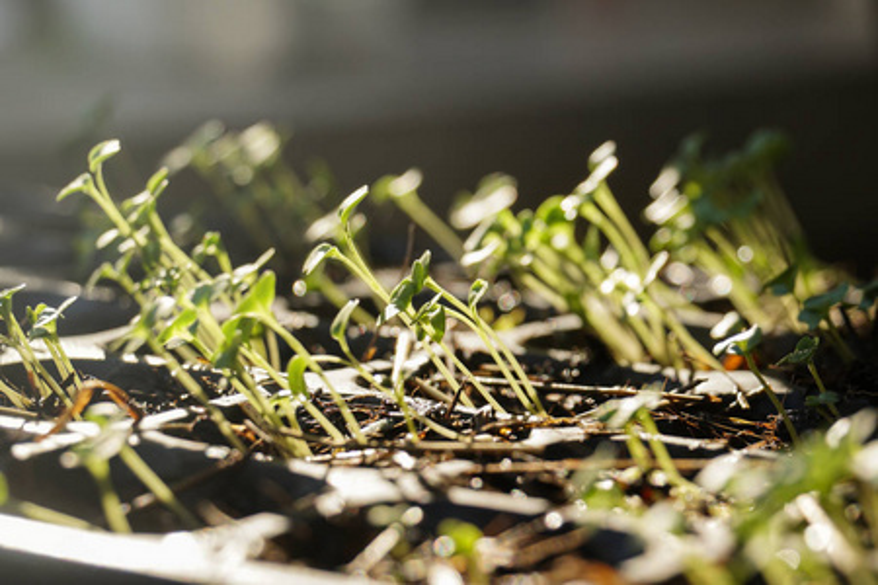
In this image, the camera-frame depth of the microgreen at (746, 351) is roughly 0.17 m.
